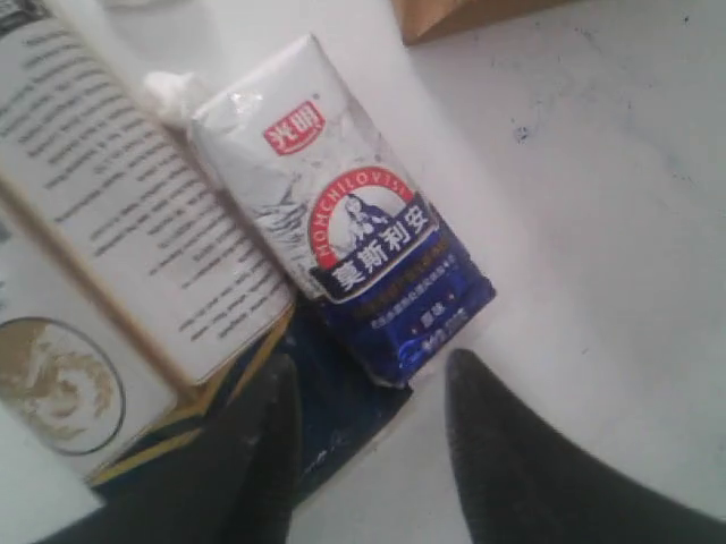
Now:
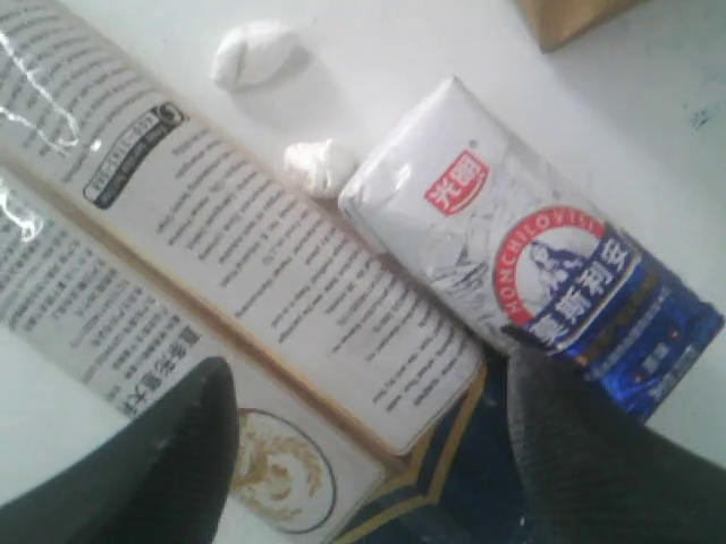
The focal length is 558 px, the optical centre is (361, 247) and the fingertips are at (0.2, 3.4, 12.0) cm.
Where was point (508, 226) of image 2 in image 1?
[332, 176]
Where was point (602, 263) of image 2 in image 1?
[404, 224]
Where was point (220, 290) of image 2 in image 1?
[44, 192]
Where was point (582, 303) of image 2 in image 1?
[381, 256]
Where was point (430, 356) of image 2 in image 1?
[243, 291]
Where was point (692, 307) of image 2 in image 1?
[470, 277]
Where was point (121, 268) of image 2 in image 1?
out of view
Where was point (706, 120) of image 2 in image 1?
[526, 136]
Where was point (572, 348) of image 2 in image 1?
[365, 295]
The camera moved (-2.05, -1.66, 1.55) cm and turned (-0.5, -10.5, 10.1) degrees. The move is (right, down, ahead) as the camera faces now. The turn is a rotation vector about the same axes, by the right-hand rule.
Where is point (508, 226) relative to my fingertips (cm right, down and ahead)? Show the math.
Same point in image 1: (332, 176)
Lens distortion: small
With the camera's turn undone = (332, 176) rotated by (0.5, 10.5, -10.1) degrees = (422, 168)
Shift in x = 422 - 508 = -86 px
Pixels from centre = 422 - 361 = 61 px
Depth = (focal length * move right - pixels from centre * move ahead) / shift = (558 * (-2.05) - 61 * 1.55) / (-86) = (-1143.9 - 94.55) / (-86) = -1238.45 / (-86) = 14.4 cm
Right of the camera = (x - centre x) * depth / focal length = (508 - 361) * 14.4 / 558 = 3.8 cm
Down from the camera = (y - centre y) * depth / focal length = (226 - 247) * 14.4 / 558 = -0.5 cm
From the fingertips = (right, down, depth) - fingertips = (3.8, -0.5, 14.4) - (0.2, 3.4, 12.0) = (3.6, -3.9, 2.4) cm
Between the fingers? no
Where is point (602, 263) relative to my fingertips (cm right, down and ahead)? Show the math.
Same point in image 1: (404, 224)
Lens distortion: small
With the camera's turn undone = (404, 224) rotated by (0.5, 10.5, -10.1) degrees = (504, 202)
Shift in x = 504 - 602 = -98 px
Pixels from centre = 504 - 361 = 143 px
Depth = (focal length * move right - pixels from centre * move ahead) / shift = (558 * (-2.05) - 143 * 1.55) / (-98) = (-1143.9 - 221.65) / (-98) = -1365.55 / (-98) = 13.9 cm
Right of the camera = (x - centre x) * depth / focal length = (602 - 361) * 13.9 / 558 = 6.0 cm
Down from the camera = (y - centre y) * depth / focal length = (263 - 247) * 13.9 / 558 = 0.4 cm
From the fingertips = (right, down, depth) - fingertips = (6.0, 0.4, 13.9) - (0.2, 3.4, 12.0) = (5.8, -3.0, 1.9) cm
Between the fingers? no
